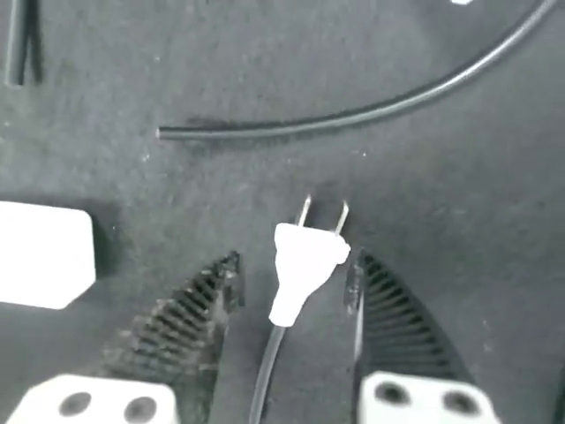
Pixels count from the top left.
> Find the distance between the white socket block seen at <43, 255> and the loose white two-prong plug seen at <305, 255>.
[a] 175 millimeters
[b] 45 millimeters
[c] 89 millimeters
c
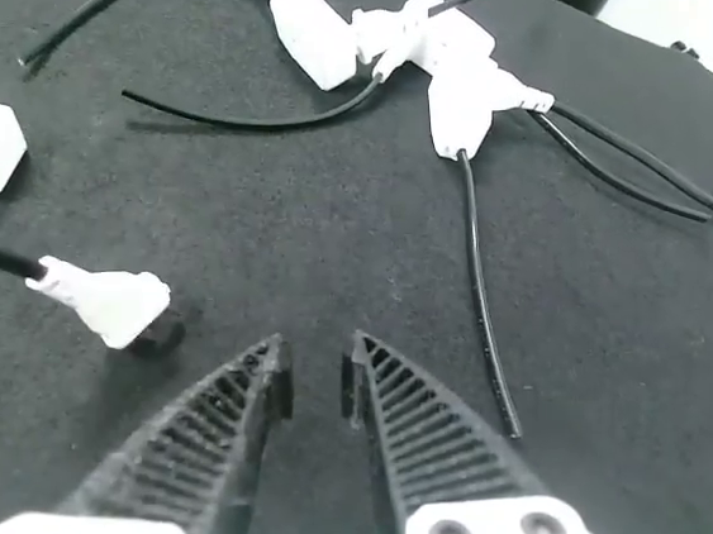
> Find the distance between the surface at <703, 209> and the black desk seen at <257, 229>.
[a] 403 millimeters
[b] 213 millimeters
b
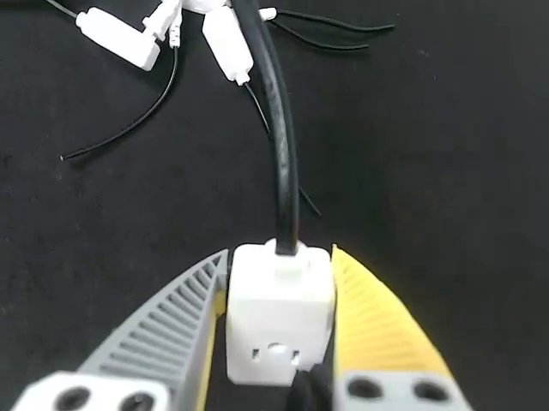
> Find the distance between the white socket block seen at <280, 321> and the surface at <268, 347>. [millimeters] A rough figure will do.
10 millimeters.
